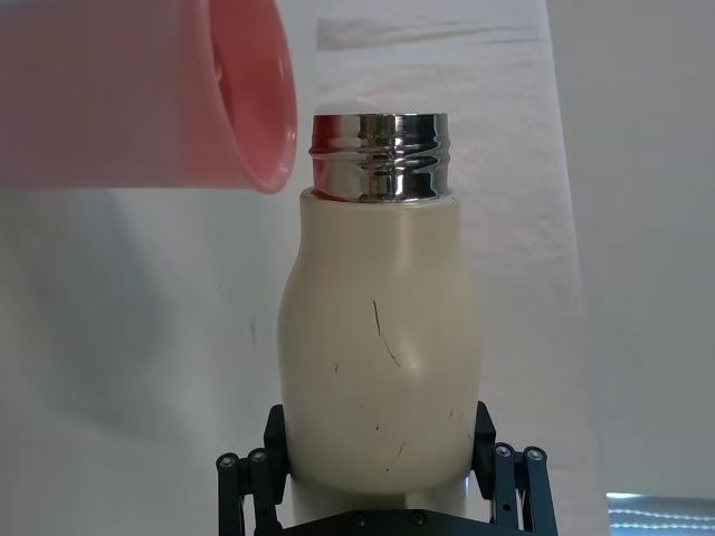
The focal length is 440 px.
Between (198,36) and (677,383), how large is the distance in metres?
0.827

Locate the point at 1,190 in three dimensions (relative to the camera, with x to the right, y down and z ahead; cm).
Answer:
(-11.1, -2.6, 13.5)

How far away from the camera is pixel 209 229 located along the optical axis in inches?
10.50

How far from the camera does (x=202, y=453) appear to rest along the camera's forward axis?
24.3 centimetres

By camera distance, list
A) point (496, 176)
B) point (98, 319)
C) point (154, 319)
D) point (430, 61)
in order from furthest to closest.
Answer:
point (430, 61)
point (496, 176)
point (154, 319)
point (98, 319)

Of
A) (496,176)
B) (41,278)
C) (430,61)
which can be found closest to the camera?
(41,278)

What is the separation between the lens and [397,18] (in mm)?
619

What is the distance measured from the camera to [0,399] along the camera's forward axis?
0.131 metres

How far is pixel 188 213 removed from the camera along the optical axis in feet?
0.796

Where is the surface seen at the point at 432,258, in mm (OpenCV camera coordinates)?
(20, -5, 123)

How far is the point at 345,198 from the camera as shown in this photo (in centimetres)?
11.9

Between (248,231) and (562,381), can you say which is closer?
(248,231)

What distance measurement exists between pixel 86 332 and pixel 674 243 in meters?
0.803

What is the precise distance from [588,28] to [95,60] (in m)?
0.747

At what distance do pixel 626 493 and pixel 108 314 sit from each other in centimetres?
77.0

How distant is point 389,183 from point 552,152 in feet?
1.672

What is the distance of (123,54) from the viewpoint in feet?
0.324

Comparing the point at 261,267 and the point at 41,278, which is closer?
the point at 41,278

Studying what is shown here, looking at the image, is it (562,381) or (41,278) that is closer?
(41,278)

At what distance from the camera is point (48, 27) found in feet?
0.335

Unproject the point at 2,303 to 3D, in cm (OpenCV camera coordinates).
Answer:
(-10.9, 0.9, 13.3)

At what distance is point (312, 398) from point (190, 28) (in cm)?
10.3

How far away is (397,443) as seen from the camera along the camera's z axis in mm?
133
